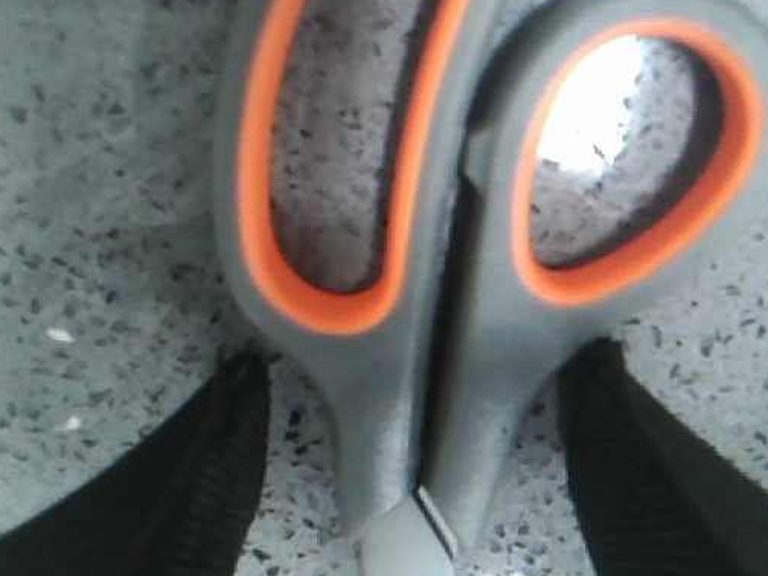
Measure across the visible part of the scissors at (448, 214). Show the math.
Actual size ≈ 6.8 cm
Edge pixels: (231, 39), (598, 334)
Size in the image = sqrt((598 - 231)^2 + (334 - 39)^2) = 471 px
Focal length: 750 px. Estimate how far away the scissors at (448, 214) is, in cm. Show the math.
Distance from the camera = focal length * actual size / size in the image = 750 * 6.8 / 471 = 10.8 cm
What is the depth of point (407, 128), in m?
0.107
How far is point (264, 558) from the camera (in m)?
0.134
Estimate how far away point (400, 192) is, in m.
0.108
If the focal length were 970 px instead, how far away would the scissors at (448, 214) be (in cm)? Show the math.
Distance from the camera = focal length * actual size / size in the image = 970 * 6.8 / 471 = 14.0 cm
